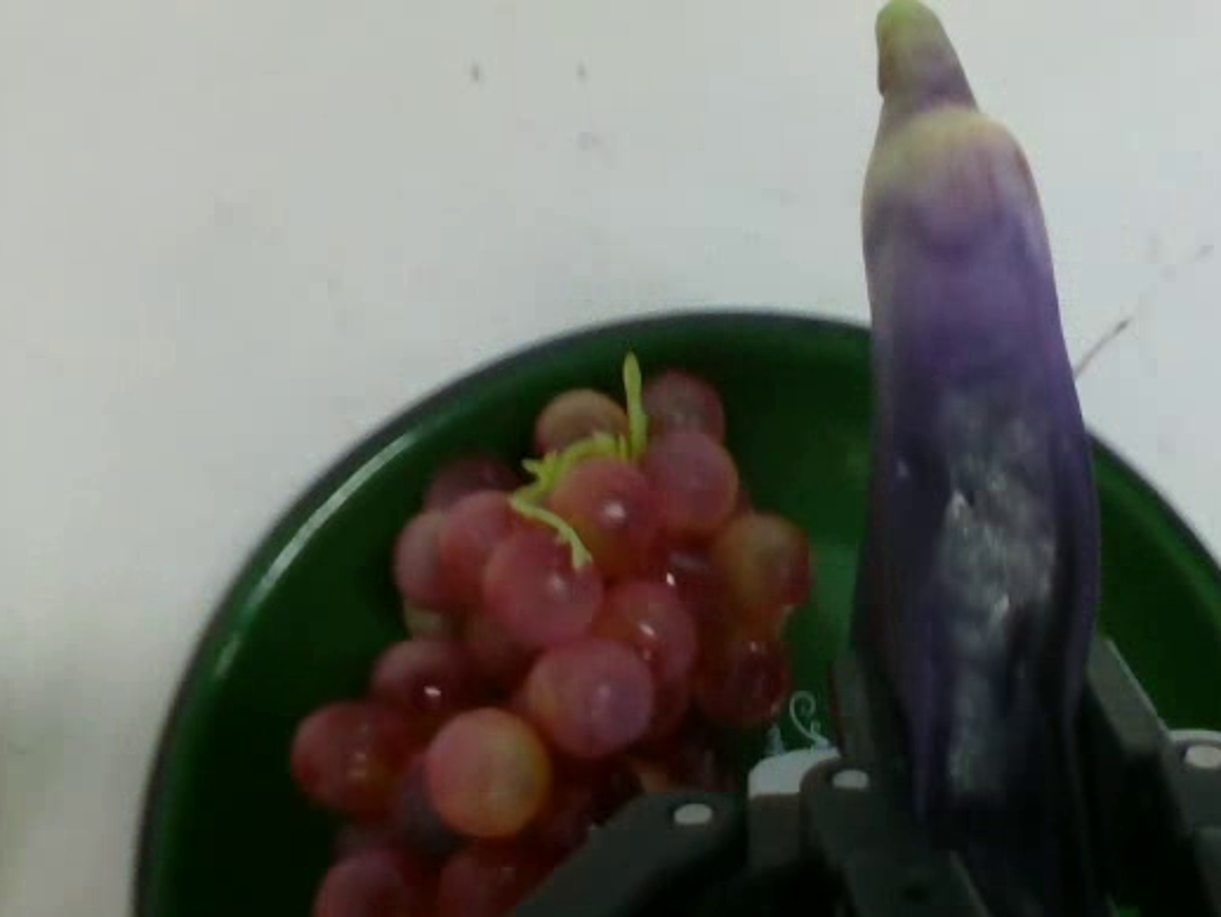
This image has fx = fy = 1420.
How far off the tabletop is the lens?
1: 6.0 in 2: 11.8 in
2
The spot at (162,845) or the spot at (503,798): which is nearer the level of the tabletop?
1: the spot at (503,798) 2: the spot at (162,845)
2
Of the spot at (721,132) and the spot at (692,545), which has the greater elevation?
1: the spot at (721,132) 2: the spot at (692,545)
2
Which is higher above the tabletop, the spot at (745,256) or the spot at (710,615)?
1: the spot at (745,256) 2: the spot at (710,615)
2
